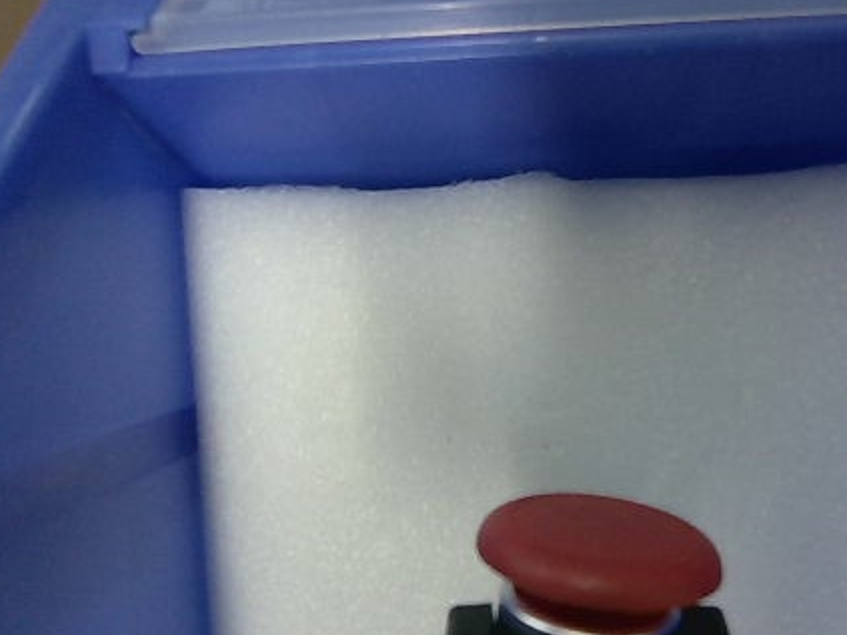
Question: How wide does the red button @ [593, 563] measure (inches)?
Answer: 1.5 in

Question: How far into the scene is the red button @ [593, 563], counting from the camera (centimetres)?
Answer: 14.0 cm

